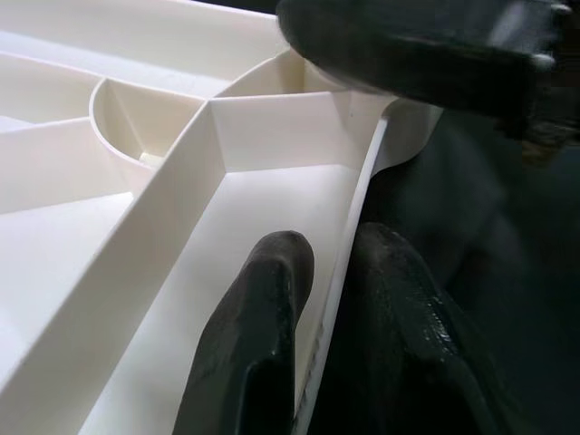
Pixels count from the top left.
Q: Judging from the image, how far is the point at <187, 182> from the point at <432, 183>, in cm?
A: 9.6 cm
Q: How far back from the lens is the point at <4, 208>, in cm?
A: 15.1 cm
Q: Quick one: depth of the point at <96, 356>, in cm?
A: 10.6 cm
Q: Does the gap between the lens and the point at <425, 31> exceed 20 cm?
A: No
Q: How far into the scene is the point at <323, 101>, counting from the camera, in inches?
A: 5.3 in
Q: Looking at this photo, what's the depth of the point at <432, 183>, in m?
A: 0.149 m
